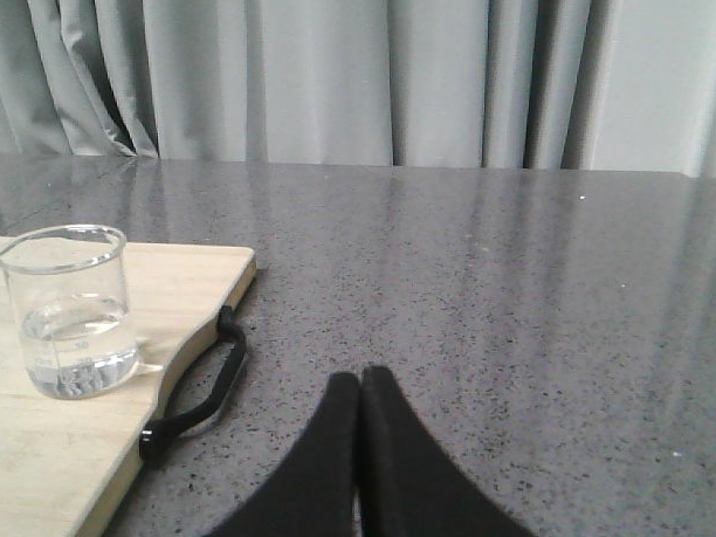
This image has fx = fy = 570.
point (514, 136) depth	27.3 in
point (386, 487) depth	2.9 in
point (688, 157) depth	27.0 in
point (592, 160) depth	27.5 in
point (82, 468) depth	8.2 in
point (324, 500) depth	2.8 in
